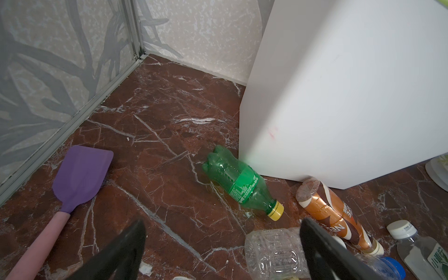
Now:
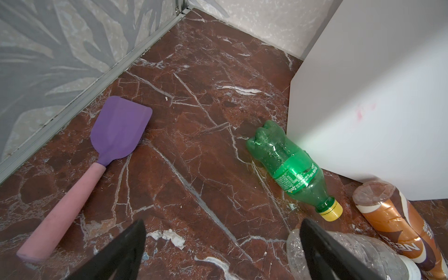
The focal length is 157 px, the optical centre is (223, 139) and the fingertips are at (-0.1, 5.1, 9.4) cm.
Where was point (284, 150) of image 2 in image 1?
[231, 169]
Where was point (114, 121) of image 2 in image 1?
[77, 169]
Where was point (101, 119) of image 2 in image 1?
[63, 169]
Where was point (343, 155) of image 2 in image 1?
[279, 163]
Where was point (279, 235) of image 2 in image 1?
[238, 242]
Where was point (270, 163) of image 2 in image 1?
[222, 181]
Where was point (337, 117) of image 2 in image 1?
[260, 138]
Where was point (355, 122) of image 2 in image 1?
[272, 140]
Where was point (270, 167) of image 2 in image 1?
[223, 184]
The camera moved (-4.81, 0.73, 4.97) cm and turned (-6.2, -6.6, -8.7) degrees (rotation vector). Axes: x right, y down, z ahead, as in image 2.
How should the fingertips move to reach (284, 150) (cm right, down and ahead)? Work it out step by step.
In image 1: (231, 169)
Lens distortion: small
With the camera's turn undone = (231, 169) rotated by (6.2, 6.6, 8.7) degrees = (246, 154)
Parallax in x = 246 − 284 = -38 px
Pixels from centre = 246 − 223 = 23 px
Depth = (focal length × move right − pixels from centre × move ahead) / parallax = (157 × (-4.81) − 23 × 4.97) / (-38) = (-755.17 − 114.31) / (-38) = -869.48 / (-38) = 22.9 cm
Right of the camera = (x − centre x) × depth / focal length = (284 − 223) × 22.9 / 157 = 8.9 cm
Down from the camera = (y − centre y) × depth / focal length = (150 − 139) × 22.9 / 157 = 1.6 cm
From the fingertips = (right, down, depth) − fingertips = (8.9, 1.6, 22.9) − (-0.1, 5.1, 9.4) = (9.0, -3.5, 13.5) cm
Between the fingers? no
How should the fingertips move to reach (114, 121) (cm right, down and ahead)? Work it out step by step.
In image 1: (77, 169)
Lens distortion: small, but non-square pixels can throw off triangulation
Depth ≈ 23.9 cm
Right of the camera ≈ -16.5 cm
Down from the camera ≈ -2.5 cm
From the fingertips = (right, down, depth) − fingertips = (-16.5, -2.5, 23.9) − (-0.1, 5.1, 9.4) = (-16.4, -7.6, 14.5) cm
Between the fingers? no
